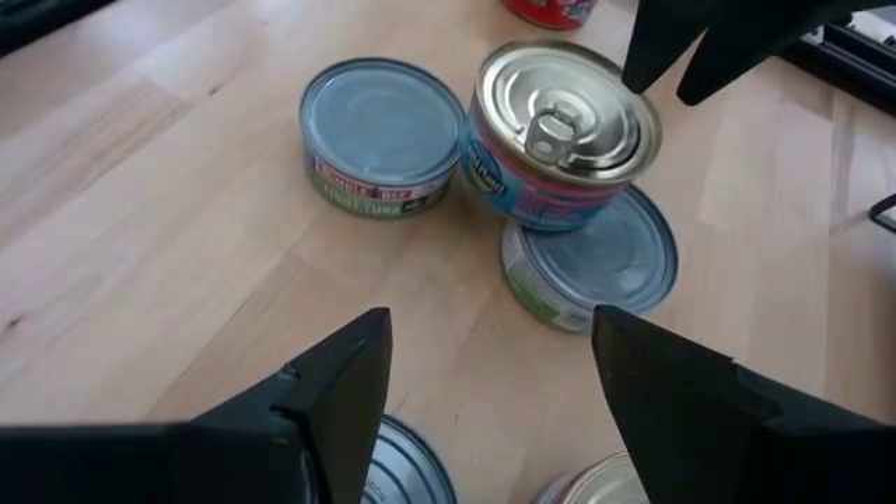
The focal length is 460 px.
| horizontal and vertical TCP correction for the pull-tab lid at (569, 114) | right 1.7 in, up 1.6 in |
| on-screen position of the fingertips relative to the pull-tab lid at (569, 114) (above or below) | below |
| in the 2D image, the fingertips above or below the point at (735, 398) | above |
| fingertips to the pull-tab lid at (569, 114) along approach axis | 4.3 in |
